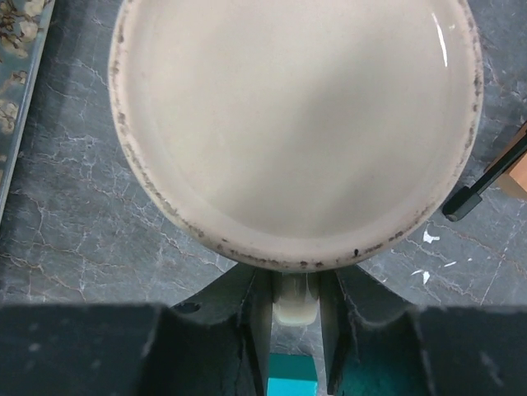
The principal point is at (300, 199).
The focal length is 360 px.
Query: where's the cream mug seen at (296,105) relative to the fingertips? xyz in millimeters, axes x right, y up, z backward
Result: (1, 36, 76)
